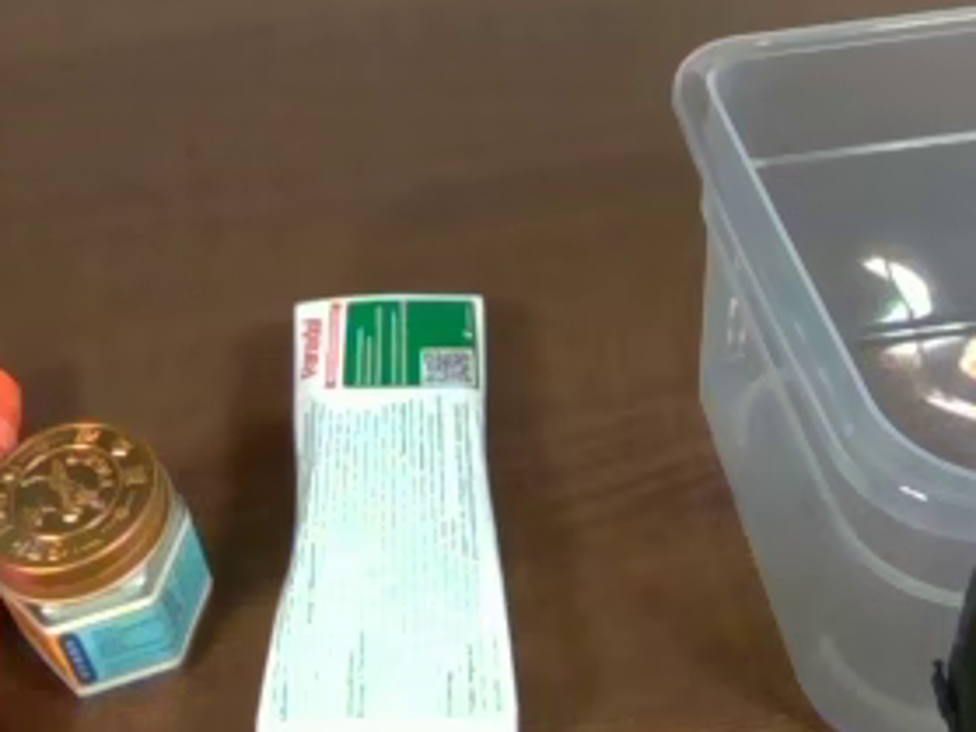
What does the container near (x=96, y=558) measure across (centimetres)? 4.0 centimetres
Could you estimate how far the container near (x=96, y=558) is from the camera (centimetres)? 23.1 centimetres
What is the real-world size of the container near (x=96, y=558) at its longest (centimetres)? 6.0 centimetres
